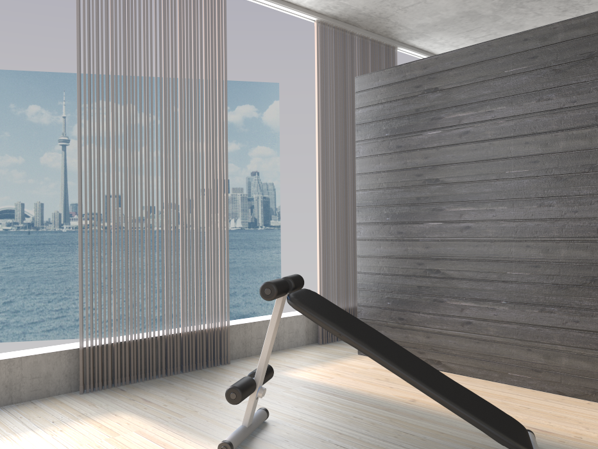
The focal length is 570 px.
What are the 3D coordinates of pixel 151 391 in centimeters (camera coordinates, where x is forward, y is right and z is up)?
(342, -89, -101)

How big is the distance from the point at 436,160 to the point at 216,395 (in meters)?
2.09

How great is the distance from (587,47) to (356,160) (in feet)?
5.75

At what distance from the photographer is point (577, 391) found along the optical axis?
3.21m

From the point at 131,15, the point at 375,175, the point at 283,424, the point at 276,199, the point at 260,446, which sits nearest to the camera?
the point at 260,446

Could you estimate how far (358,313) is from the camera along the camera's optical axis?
4383 millimetres

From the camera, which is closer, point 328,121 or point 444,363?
point 444,363

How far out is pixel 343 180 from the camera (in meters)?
4.99

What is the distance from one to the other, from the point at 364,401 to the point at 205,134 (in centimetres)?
210

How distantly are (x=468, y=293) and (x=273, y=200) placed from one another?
30437mm

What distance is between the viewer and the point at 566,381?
10.7 ft

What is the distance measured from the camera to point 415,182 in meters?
4.00

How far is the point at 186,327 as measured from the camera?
3.88m

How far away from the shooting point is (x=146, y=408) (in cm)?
310

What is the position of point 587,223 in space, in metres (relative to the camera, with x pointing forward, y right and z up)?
(3.17, 1.60, 0.01)

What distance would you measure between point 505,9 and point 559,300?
104 inches

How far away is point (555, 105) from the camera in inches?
130

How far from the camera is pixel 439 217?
386 centimetres

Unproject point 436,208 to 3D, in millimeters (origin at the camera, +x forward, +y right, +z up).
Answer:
(3877, 936, 109)

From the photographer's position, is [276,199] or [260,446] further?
[276,199]

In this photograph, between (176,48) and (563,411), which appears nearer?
(563,411)

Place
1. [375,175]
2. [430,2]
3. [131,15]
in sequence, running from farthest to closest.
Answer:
1. [430,2]
2. [375,175]
3. [131,15]

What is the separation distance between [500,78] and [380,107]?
94 centimetres
